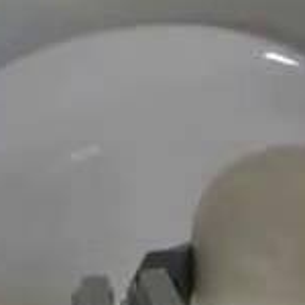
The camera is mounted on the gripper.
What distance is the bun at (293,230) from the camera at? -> 22.7 centimetres.
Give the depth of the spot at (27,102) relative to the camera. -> 31.1 centimetres.
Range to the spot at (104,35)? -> 30.9 centimetres.
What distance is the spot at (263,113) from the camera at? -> 32.9 centimetres.
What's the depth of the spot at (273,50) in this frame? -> 32.0 centimetres.
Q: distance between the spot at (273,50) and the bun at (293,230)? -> 12.1 centimetres.
